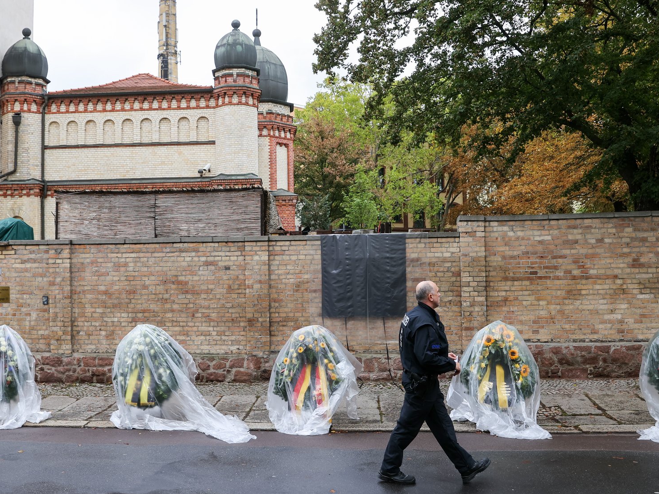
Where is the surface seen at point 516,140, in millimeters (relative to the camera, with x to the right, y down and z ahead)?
(4319, -2476, 14646)

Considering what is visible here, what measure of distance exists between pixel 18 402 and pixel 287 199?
21260 mm

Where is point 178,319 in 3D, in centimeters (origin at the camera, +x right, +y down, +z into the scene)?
(-281, 135, 1129)

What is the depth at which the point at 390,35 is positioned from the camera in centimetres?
1383

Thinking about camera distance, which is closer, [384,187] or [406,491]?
[406,491]

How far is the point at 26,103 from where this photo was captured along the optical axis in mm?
24712

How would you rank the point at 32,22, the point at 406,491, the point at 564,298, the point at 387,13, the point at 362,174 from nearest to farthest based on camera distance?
the point at 406,491, the point at 564,298, the point at 387,13, the point at 32,22, the point at 362,174

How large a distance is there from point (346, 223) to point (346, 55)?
28505 millimetres

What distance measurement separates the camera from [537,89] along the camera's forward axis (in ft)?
40.6

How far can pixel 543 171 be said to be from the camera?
70.2 ft

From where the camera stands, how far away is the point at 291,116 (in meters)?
31.5

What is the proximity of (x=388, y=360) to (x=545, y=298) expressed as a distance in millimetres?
2905

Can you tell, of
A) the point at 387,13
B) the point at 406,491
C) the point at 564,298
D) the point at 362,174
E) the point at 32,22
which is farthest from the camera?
the point at 362,174

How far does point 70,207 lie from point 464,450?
31.7ft

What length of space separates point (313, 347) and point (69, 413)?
12.8ft

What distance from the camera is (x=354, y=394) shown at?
328 inches

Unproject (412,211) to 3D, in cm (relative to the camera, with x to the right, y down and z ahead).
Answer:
(503, -218, 3824)

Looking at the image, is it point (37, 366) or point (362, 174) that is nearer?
point (37, 366)

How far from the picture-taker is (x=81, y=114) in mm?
24934

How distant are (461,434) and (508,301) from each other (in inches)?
145

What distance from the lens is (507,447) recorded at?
23.9ft

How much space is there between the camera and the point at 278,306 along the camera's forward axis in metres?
11.3

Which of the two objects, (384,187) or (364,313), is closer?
(364,313)
